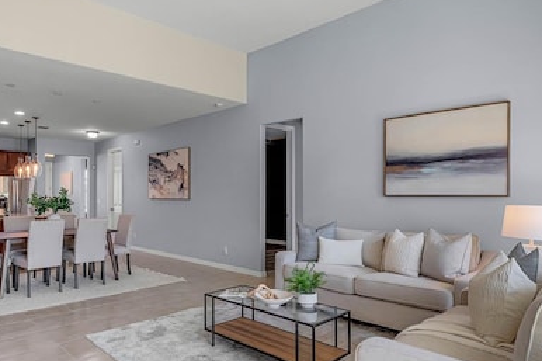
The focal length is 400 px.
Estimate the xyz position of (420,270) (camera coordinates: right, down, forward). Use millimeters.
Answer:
(1355, 832, 3763)

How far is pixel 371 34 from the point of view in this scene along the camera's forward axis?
473cm

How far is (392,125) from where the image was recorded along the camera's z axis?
4.51 metres

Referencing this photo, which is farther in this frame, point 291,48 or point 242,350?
point 291,48

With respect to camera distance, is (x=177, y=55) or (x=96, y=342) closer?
(x=96, y=342)

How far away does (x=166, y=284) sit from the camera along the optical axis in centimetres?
512

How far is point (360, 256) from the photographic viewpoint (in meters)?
4.23

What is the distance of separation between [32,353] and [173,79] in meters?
3.52

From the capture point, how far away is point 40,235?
4.37 meters

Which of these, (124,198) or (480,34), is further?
(124,198)

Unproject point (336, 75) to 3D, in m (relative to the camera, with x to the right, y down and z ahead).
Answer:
(0.78, -1.30, 5.06)

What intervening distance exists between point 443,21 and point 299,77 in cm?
184

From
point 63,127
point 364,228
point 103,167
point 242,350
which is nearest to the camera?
point 242,350

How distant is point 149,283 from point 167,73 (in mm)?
2763

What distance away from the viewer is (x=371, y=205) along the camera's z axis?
469 cm

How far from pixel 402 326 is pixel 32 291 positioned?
415 cm

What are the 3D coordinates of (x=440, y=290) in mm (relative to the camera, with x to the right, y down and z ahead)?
(1328, 876, 3263)

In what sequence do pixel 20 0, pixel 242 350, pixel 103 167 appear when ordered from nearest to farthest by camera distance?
1. pixel 242 350
2. pixel 20 0
3. pixel 103 167

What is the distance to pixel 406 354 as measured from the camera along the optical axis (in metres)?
1.56

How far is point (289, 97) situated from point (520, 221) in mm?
3254

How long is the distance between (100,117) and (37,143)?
3213 mm

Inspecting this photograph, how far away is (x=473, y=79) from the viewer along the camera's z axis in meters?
4.02

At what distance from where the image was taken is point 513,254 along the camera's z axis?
282 cm
